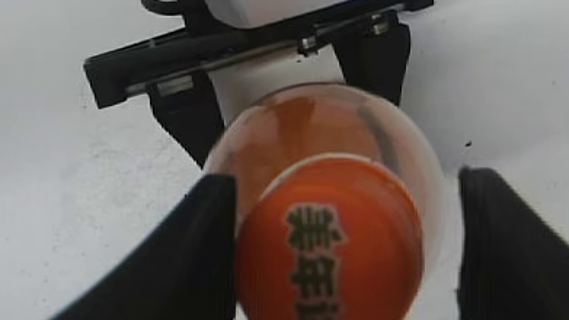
left/right distance from the fingertips to the orange cap @ column 325, row 258
Tell me briefly.
Around 0.4 cm to the left.

